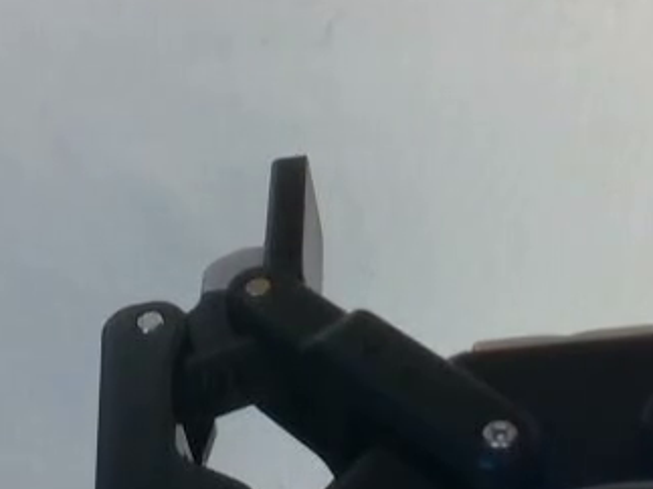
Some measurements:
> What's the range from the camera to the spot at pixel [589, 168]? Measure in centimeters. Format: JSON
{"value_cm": 55.8}
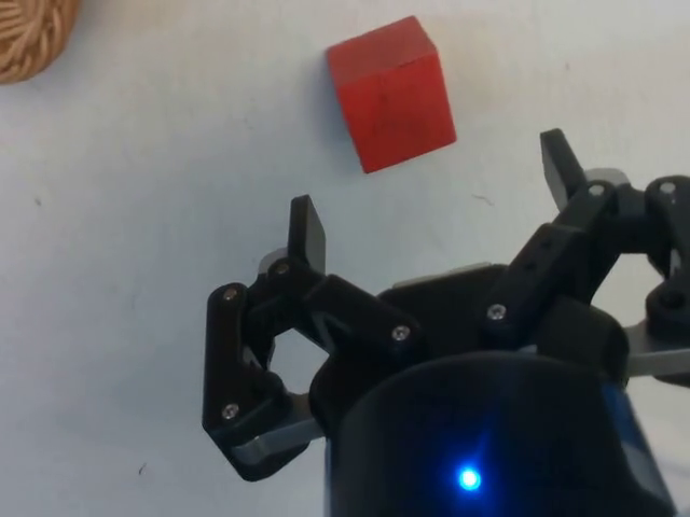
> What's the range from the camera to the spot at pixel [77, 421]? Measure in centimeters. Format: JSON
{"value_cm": 48.0}
